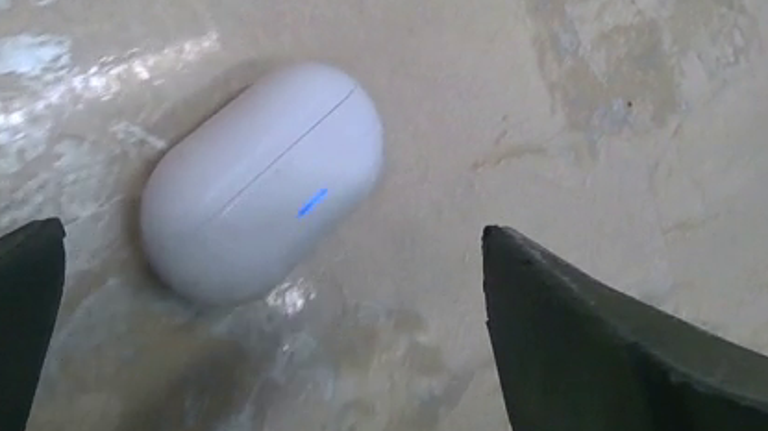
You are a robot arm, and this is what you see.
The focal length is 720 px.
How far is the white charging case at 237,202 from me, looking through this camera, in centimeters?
In camera coordinates, the white charging case at 237,202 has a depth of 15.7 cm.
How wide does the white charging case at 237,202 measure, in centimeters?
The white charging case at 237,202 is roughly 3.8 cm across.
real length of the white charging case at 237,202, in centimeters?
At full length, the white charging case at 237,202 measures close to 6.5 cm.
